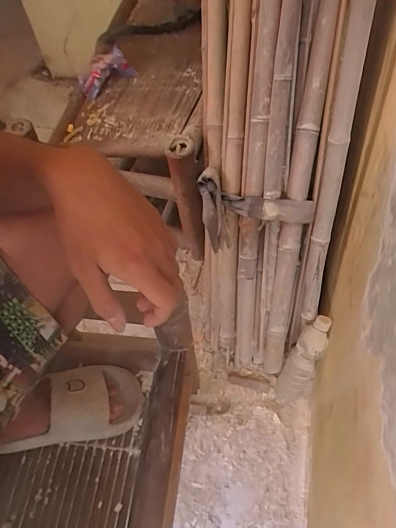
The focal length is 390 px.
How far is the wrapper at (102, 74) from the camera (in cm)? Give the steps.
Opposite edges: (81, 91), (129, 65)
Actual size ≈ 15.0 cm
Size in the image = √((129 - 81)² + (91 - 65)²) = 55 px
Distance from the camera = focal length × actual size / size in the image = 390 × 15.0 / 55 = 106.4 cm
